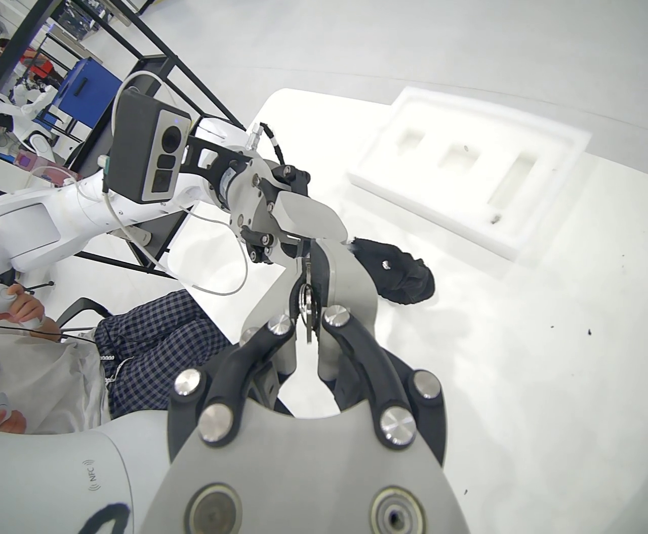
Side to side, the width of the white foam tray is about 301 mm.
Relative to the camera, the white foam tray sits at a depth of 360 mm.
